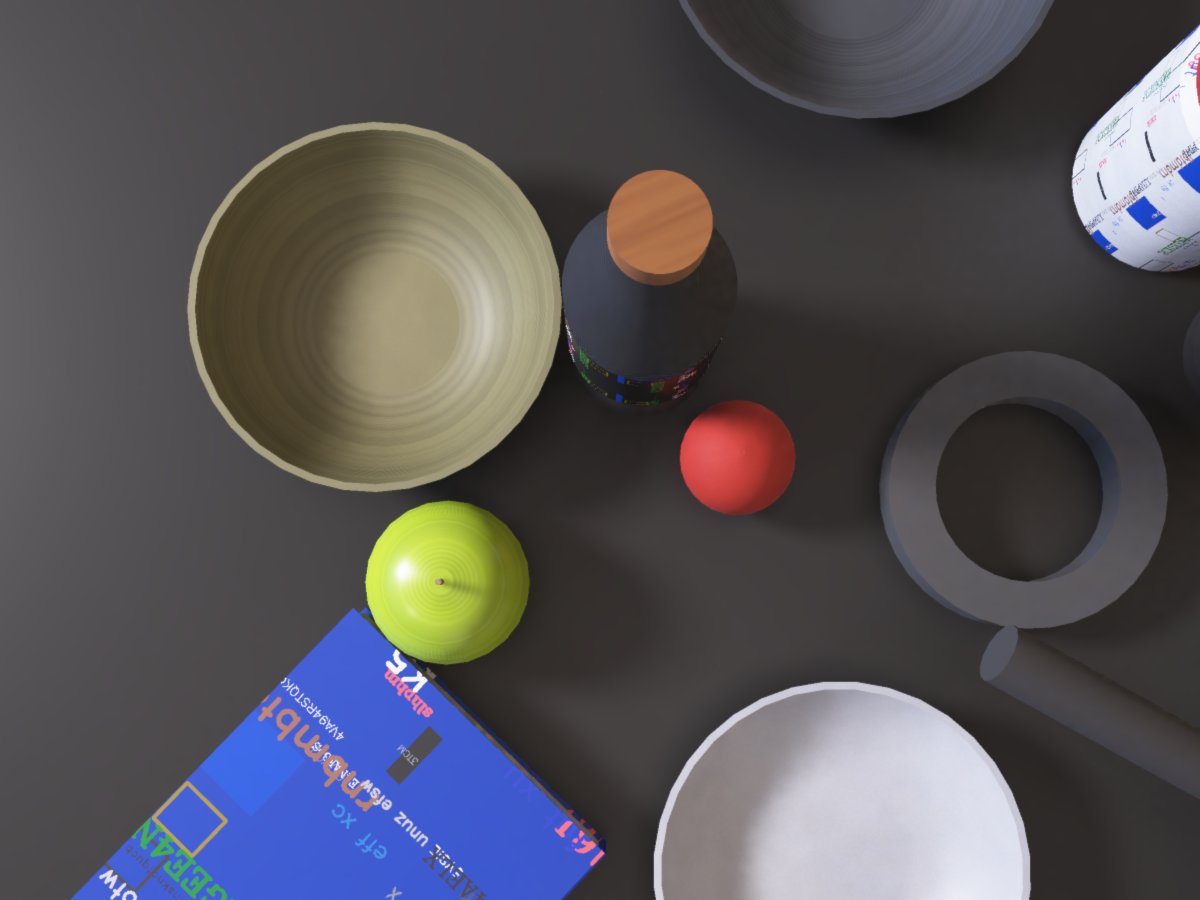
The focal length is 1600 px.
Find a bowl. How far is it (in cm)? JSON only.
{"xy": [374, 307], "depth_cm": 68.0}
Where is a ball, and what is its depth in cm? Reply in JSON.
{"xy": [737, 457], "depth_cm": 63.2}
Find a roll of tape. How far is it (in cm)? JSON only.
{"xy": [1113, 452], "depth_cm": 65.5}
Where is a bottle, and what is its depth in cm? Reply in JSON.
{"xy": [648, 295], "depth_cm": 48.5}
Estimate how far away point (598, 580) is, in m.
0.674
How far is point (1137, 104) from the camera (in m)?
0.605
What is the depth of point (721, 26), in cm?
66.9
